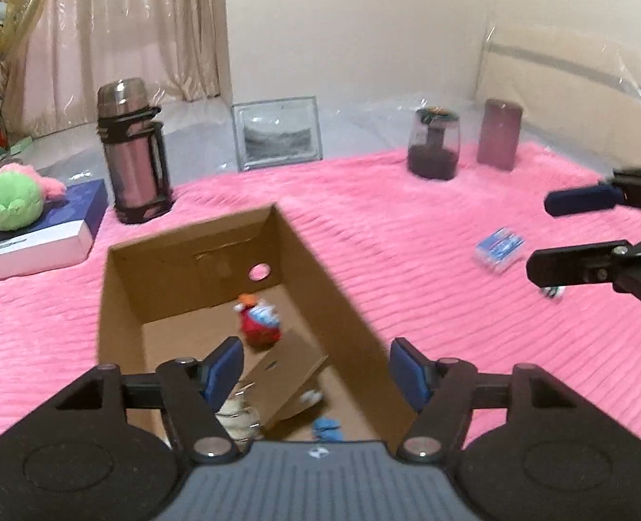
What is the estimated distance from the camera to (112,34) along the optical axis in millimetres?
1446

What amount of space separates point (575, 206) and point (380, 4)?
4.834ft

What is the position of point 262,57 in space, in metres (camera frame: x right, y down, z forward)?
(-0.225, -0.784, 1.217)

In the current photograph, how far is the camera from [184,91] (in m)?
1.757

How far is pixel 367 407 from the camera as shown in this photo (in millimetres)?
318

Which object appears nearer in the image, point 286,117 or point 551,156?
point 286,117

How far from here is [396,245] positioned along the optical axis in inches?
22.21

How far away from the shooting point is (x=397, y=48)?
1.364 metres

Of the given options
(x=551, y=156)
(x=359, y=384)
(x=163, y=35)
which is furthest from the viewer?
(x=163, y=35)

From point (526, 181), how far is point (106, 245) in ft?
3.171

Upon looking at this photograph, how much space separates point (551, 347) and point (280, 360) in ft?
1.116

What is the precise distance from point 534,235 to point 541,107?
1080 millimetres

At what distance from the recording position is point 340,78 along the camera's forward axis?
1.367 metres

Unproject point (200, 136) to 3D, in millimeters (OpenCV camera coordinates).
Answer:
(-377, -391, 1042)

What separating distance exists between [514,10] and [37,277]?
6.783ft

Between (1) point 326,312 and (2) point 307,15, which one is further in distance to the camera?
(2) point 307,15

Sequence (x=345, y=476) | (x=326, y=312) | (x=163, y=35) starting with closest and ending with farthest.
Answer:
(x=345, y=476) < (x=326, y=312) < (x=163, y=35)

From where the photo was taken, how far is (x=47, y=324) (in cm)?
42.3

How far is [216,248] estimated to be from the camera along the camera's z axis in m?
0.423

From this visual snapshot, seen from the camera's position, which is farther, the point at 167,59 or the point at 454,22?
the point at 167,59

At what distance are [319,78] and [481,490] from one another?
4.969 feet

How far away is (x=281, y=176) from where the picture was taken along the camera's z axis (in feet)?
2.543

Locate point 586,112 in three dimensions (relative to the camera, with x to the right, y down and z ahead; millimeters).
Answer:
(1064, -586, 1047)
